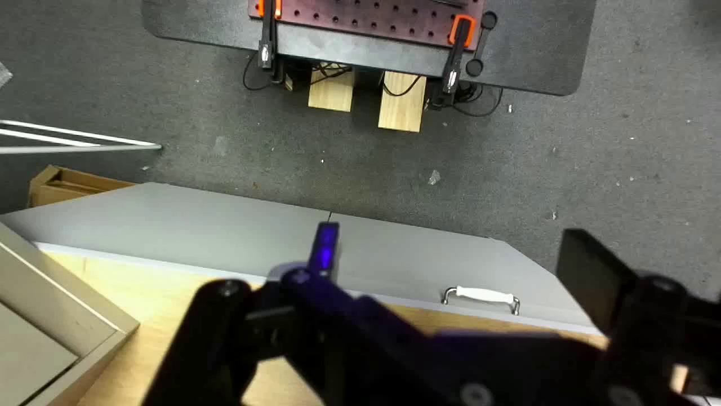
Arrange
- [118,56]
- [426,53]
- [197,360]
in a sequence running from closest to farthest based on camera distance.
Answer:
[197,360] → [426,53] → [118,56]

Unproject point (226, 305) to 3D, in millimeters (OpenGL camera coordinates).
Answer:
(-36, -26, -108)

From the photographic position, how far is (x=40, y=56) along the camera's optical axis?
4.477 ft

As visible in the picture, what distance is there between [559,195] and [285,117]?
0.991 metres

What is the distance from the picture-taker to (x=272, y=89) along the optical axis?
4.556ft

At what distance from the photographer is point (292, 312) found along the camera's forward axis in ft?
0.359

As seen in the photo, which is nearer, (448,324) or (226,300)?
(226,300)

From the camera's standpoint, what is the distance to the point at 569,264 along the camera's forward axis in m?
0.152

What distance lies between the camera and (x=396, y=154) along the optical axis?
142.5cm

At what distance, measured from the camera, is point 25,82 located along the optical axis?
1.373 metres

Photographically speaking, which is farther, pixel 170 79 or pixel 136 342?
pixel 170 79

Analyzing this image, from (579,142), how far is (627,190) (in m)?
0.249

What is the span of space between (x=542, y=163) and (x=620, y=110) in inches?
12.42

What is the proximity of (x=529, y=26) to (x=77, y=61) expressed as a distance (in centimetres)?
144.8

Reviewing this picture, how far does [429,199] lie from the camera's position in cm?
144.7

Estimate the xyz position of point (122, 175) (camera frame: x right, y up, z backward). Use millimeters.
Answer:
(-823, 101, -1415)

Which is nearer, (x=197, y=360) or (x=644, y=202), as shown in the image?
(x=197, y=360)

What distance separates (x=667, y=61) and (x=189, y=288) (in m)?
1.622

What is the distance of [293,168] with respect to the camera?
56.04 inches

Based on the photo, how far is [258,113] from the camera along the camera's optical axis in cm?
139.8

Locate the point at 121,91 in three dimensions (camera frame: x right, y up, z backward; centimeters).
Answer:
(-80.5, 37.9, -138.0)

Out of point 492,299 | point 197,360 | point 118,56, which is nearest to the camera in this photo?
point 197,360
